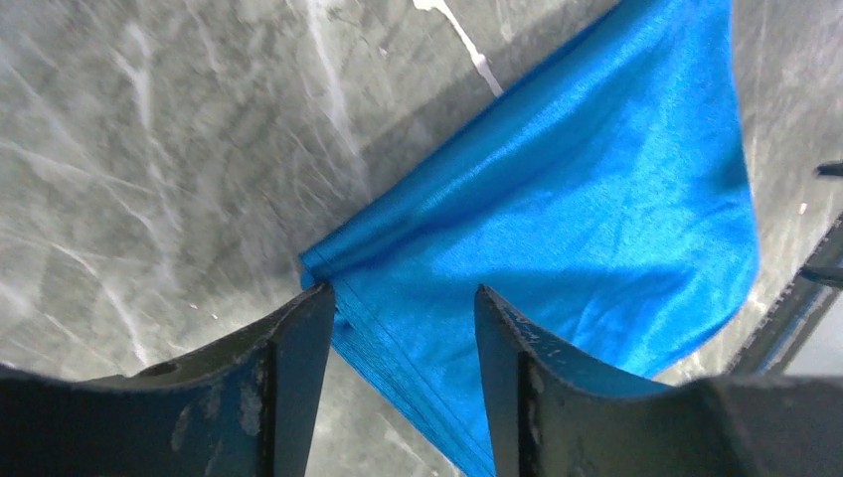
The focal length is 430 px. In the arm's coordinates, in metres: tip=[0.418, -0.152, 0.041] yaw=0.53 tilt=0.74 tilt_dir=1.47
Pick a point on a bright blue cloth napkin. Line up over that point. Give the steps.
Bright blue cloth napkin: at (575, 206)
Where the gripper would land: (375, 268)
Error right in the image: about 0.106 m
Error up in the image: about 0.014 m
Image right, in the arm's axes = (cos(yaw), sin(yaw)) = (cos(0.53), sin(0.53)) = (0.863, 0.506)
Image up, in the arm's axes = (-sin(yaw), cos(yaw)) = (-0.506, 0.863)
Move = error right * image right + error up * image up = 0.106 * (0.863, 0.506) + 0.014 * (-0.506, 0.863) = (0.084, 0.066) m
Goal = tip + move = (0.418, -0.152) + (0.084, 0.066) = (0.502, -0.086) m
Distance to move = sqrt(0.084^2 + 0.066^2) = 0.107 m
Already lined up (within 0.02 m)? 0.107 >= 0.02, so no
